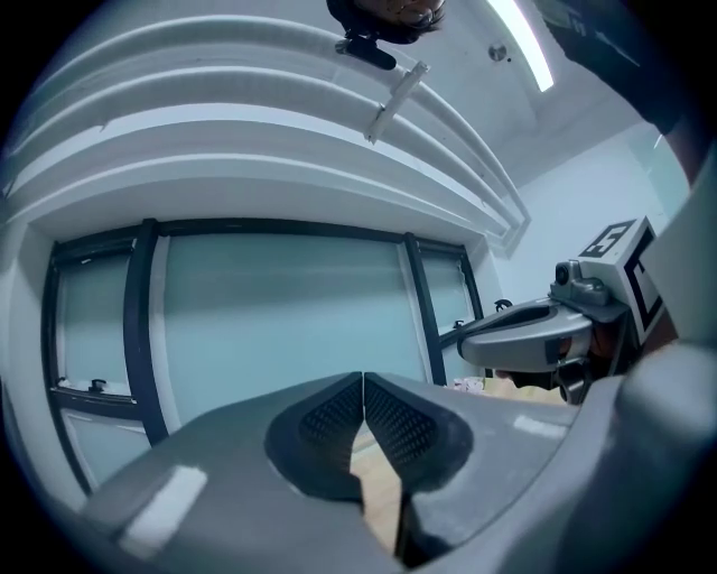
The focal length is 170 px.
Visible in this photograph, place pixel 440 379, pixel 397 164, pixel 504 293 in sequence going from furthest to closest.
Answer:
pixel 504 293, pixel 440 379, pixel 397 164

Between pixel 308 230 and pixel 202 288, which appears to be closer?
pixel 202 288

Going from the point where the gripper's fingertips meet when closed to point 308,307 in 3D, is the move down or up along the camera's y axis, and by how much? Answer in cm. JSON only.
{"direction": "down", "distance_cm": 5.2}

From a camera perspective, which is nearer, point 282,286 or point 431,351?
point 282,286

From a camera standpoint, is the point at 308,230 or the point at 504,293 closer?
the point at 308,230

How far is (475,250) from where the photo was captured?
1.551m

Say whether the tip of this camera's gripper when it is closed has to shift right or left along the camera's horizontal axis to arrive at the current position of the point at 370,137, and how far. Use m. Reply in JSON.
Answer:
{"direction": "right", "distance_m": 0.044}

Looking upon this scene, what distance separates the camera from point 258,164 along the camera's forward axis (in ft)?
1.864

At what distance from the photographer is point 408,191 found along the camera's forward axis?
1.044 meters

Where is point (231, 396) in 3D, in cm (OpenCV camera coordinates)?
(-59.9, 50.7, 59.7)

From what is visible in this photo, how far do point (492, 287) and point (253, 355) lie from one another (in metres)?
1.974

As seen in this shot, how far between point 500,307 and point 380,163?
138.8cm

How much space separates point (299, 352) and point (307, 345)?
0.173ft

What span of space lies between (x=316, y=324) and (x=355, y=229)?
25.91 inches

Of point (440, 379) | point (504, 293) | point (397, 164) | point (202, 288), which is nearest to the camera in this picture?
point (202, 288)

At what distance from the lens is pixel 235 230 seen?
0.764 metres

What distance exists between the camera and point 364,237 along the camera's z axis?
3.713ft

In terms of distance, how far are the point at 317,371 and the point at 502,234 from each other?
108.04 inches

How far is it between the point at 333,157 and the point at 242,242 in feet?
2.169

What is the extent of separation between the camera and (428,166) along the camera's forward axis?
3.296ft

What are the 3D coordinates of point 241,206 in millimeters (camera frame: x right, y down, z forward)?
(-575, -398, 680)

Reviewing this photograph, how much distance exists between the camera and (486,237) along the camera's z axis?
147.2 centimetres

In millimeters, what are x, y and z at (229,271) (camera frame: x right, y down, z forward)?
(-661, -83, 733)

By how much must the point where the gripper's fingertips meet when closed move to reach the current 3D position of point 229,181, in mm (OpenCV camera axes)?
(-538, -490, 407)

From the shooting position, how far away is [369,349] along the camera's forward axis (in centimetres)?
97.9

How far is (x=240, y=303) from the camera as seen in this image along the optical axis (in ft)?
2.392

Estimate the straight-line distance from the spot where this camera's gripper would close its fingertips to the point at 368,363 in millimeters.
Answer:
930
